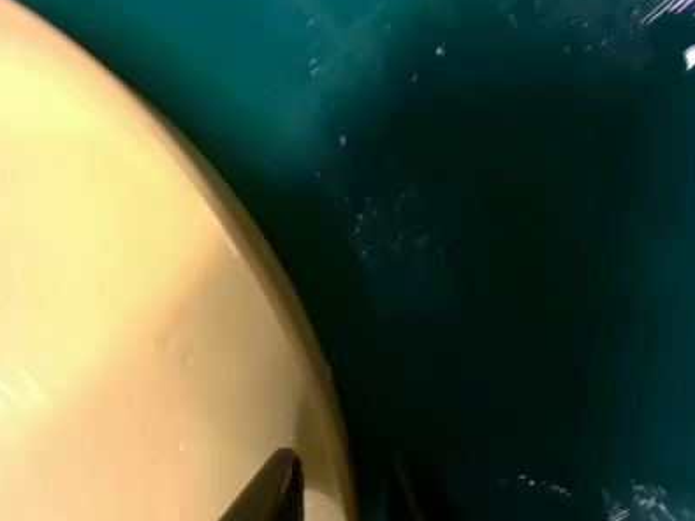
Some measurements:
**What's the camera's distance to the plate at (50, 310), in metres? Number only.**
0.104

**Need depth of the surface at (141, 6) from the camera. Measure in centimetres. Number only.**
9.2

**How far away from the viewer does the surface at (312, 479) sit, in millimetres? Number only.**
95

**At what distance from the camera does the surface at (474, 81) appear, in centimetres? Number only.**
7.9

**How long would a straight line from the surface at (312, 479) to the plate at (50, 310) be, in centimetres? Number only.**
5.7

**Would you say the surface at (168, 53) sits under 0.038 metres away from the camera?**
No.

